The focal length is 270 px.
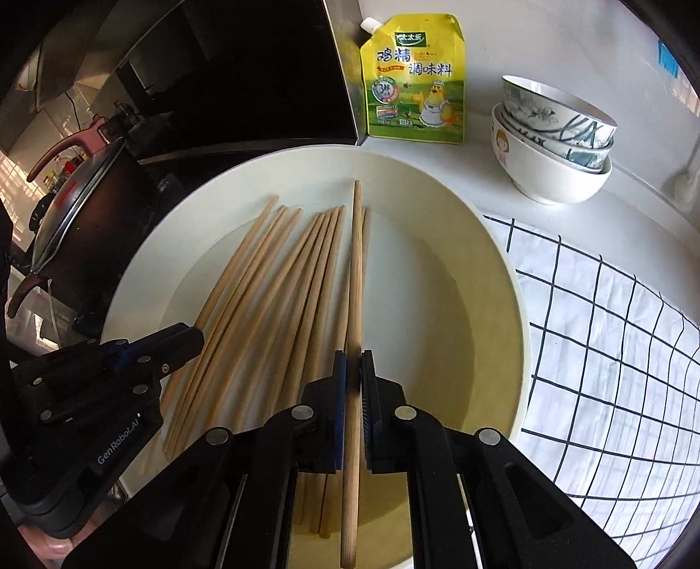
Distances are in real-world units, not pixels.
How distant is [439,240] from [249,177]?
0.162m

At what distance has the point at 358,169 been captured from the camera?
181 millimetres

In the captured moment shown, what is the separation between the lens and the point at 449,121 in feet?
0.833

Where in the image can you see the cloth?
(613, 333)

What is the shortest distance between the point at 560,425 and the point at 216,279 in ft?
0.983

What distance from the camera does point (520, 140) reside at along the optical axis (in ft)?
0.527

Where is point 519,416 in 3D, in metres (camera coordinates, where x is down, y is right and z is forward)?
(0.046, 0.066, 0.083)

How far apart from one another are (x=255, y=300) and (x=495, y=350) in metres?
0.163

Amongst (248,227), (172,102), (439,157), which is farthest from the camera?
(172,102)

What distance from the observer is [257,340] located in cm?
17.7

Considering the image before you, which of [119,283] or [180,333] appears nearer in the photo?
[180,333]

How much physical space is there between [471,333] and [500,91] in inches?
11.16

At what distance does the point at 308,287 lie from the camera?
0.615 ft

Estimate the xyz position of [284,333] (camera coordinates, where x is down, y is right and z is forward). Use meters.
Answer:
(0.024, -0.045, 0.176)

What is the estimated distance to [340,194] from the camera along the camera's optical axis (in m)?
0.208

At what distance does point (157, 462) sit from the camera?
0.135 metres

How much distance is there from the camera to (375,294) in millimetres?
180

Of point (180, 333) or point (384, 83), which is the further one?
point (384, 83)
